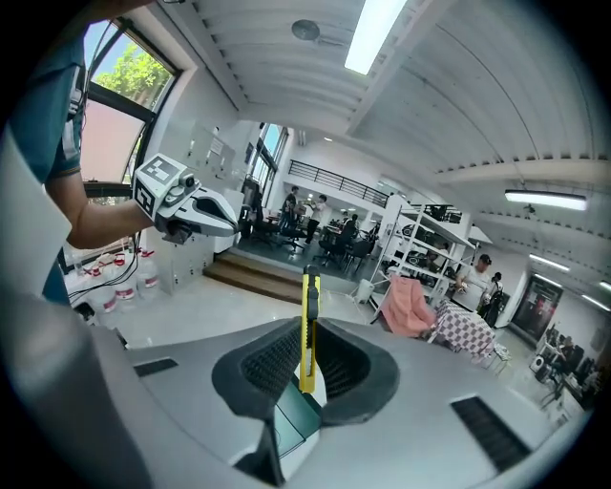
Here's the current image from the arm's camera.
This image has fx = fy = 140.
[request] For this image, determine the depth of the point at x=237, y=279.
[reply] 302.1cm, roughly.
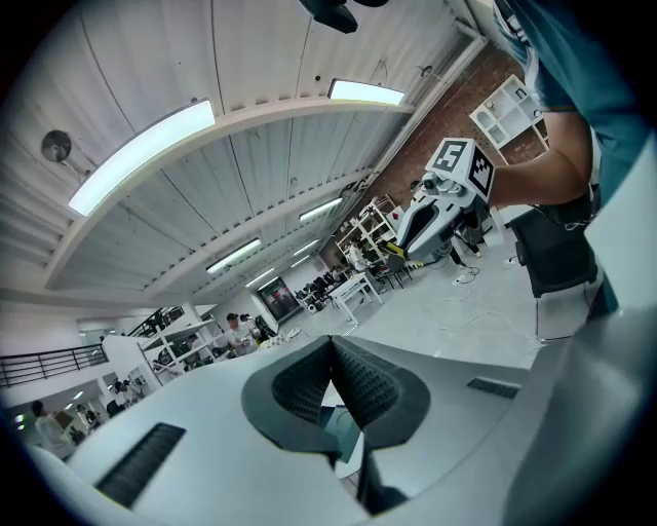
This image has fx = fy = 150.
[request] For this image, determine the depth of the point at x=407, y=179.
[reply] 518.5cm, roughly.
